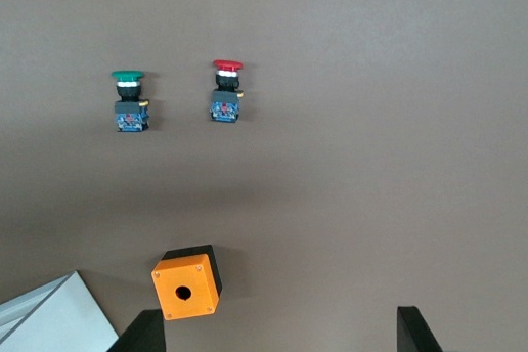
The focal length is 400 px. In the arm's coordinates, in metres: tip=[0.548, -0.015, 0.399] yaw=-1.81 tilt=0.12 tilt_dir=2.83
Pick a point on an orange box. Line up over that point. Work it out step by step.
Orange box: at (185, 276)
Going straight down, the gripper lands at: (299, 145)
Offset right in the picture: about -0.155 m
Offset up in the picture: about -0.168 m
Picture right, in the arm's axes = (cos(yaw), sin(yaw)) = (cos(-1.81), sin(-1.81)) = (-0.237, -0.972)
Picture up, in the arm's axes = (-sin(yaw), cos(yaw)) = (0.972, -0.237)
Move = offset right * picture right + offset up * picture up = -0.155 * (-0.237, -0.972) + (-0.168) * (0.972, -0.237) = (-0.127, 0.190) m
Goal = tip + move = (0.548, -0.015) + (-0.127, 0.190) = (0.421, 0.175) m
Distance to move = sqrt((-0.127)^2 + 0.190^2) = 0.229 m
Lined up before moving (within 0.02 m)? 0.229 >= 0.02, so no
